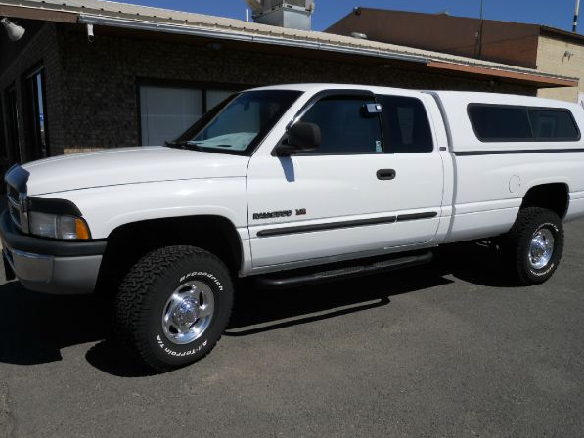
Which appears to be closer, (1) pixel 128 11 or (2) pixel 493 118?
(2) pixel 493 118

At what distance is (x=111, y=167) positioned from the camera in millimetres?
3497

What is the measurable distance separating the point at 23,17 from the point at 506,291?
692cm

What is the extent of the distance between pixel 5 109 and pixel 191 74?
10315 millimetres

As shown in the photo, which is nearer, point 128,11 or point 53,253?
point 53,253

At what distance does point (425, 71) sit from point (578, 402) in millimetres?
10602

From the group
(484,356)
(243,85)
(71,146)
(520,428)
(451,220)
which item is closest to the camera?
(520,428)

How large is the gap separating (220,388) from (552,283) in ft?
14.7

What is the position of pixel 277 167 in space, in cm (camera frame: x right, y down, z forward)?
(-11, -39, 392)

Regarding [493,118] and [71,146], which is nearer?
[493,118]

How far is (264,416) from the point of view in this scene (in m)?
3.14

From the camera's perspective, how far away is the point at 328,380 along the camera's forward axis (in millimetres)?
3586

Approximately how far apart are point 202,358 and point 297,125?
6.23 ft

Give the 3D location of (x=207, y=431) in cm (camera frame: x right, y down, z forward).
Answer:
(-49, 124, 297)

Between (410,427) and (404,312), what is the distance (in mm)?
2007

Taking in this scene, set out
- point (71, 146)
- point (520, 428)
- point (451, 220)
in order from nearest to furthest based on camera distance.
point (520, 428)
point (451, 220)
point (71, 146)

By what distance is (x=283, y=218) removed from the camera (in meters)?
3.98

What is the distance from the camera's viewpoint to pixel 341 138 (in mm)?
4364

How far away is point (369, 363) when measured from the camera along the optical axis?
387cm

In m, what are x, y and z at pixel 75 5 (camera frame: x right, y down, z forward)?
(-3.32, -3.29, 7.93)

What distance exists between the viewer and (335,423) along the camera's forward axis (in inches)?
121

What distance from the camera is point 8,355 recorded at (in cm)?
391

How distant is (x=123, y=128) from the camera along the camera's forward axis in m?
8.97
